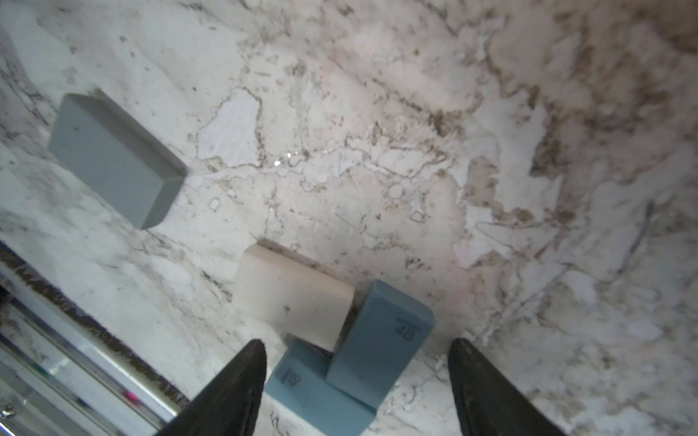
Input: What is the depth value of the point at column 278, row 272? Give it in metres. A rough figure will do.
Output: 0.09 m
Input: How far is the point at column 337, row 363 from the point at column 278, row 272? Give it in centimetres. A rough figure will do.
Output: 4 cm
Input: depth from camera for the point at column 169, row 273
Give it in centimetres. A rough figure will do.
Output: 11 cm
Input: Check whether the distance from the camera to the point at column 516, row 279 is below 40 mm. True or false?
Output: False
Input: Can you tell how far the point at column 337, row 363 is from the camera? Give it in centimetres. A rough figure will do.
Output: 10 cm
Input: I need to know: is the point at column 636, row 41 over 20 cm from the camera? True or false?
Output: False
